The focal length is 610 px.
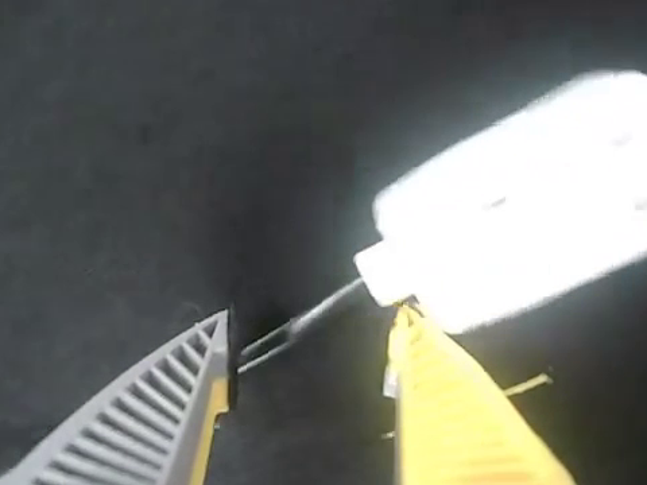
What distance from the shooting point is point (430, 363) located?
107mm

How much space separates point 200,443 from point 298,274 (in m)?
0.044

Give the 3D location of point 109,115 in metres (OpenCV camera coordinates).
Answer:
(-0.043, -0.026, 0.123)

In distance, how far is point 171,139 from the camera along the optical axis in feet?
0.407

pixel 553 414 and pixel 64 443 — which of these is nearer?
pixel 64 443

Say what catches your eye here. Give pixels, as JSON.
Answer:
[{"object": "thin cord", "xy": [298, 324]}]

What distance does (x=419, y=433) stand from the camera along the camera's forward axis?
0.302 ft

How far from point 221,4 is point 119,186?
0.138 feet

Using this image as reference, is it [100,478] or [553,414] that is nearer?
[100,478]

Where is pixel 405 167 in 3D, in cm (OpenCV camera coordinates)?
(1.7, -1.5, 12.7)

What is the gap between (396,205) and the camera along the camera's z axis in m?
0.127

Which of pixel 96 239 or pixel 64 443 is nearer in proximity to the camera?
pixel 64 443

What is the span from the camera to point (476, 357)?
135 mm

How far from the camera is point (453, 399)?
98mm

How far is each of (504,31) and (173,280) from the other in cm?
8.4

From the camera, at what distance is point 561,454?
0.139 meters

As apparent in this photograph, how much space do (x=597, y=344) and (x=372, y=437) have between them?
0.052 meters

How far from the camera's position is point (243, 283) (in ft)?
0.428
